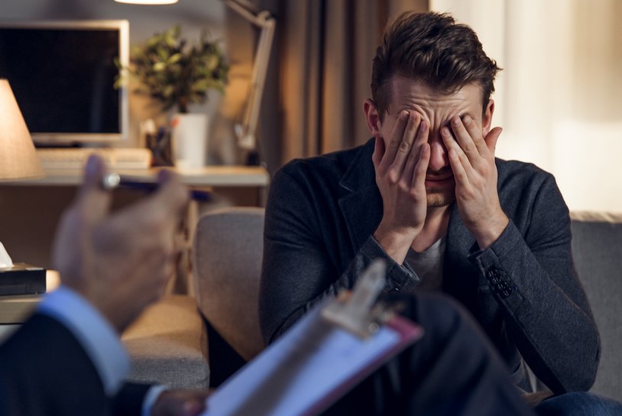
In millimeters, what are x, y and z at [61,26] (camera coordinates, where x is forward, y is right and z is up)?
(2954, -875, 635)

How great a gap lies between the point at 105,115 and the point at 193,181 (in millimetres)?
523

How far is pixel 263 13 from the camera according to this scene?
2920 mm

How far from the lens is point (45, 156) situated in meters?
2.80

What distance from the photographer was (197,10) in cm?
320

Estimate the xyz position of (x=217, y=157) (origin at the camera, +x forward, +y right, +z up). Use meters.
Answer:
(3.26, -0.36, 0.19)

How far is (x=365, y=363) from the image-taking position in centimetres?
67

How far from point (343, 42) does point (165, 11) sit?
766 millimetres

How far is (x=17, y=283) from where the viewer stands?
175 cm

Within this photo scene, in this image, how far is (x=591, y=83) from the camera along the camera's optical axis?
250cm

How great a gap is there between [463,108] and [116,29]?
73.3 inches

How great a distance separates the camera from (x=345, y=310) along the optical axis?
699 millimetres

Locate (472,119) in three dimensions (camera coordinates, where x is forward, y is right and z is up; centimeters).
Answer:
(141, 27, 15)

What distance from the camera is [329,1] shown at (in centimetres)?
285

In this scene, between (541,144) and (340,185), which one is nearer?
(340,185)

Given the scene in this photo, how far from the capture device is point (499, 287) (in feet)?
4.30

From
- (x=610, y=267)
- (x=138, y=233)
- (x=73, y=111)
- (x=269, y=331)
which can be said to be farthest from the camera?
(x=73, y=111)

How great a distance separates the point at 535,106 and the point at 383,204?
3.99 feet

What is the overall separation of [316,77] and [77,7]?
0.96 metres

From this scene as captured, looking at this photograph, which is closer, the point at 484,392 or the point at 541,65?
the point at 484,392

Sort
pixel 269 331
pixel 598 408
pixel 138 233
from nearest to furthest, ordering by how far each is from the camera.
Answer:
pixel 138 233
pixel 598 408
pixel 269 331

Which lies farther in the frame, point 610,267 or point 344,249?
point 610,267

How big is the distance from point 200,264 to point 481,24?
1.18 metres
